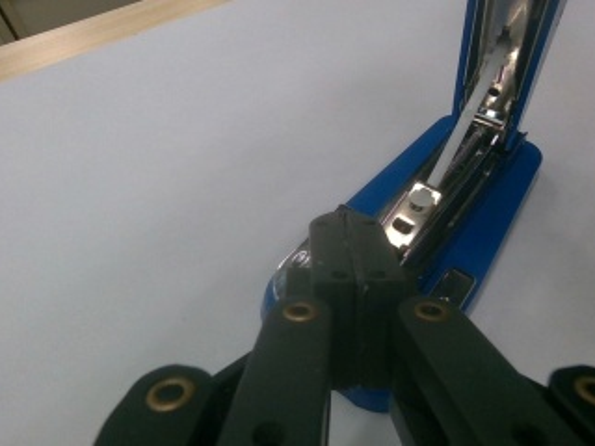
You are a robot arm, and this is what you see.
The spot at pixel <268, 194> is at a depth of 6.9 inches.
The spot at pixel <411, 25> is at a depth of 10.7 inches.
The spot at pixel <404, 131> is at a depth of 7.9 inches.
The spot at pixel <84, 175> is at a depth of 7.3 inches.
